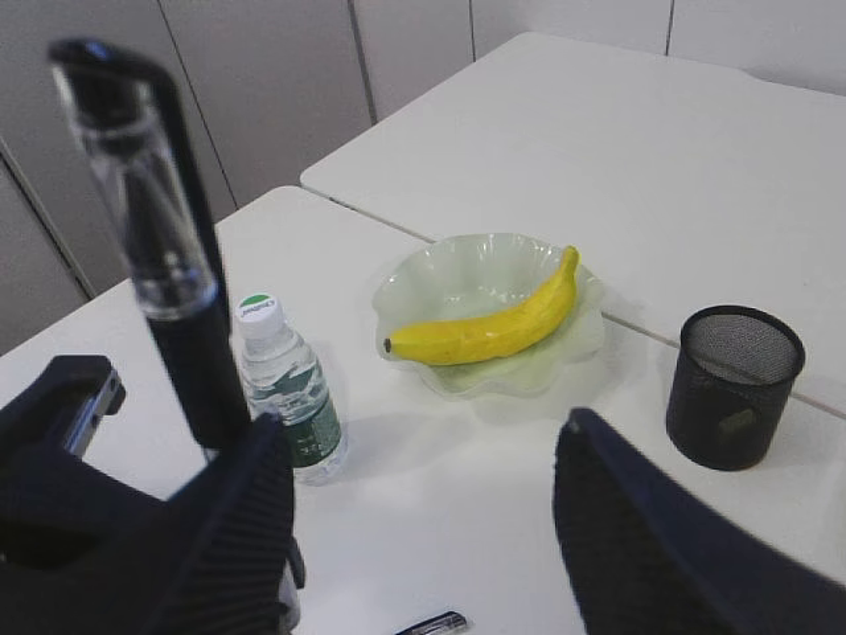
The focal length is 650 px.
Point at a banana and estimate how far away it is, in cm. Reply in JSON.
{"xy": [488, 327], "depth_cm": 61.3}
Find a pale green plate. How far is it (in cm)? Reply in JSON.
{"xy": [583, 347], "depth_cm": 59.2}
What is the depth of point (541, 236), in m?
0.775
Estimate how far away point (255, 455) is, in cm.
9.7
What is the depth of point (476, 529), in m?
0.500
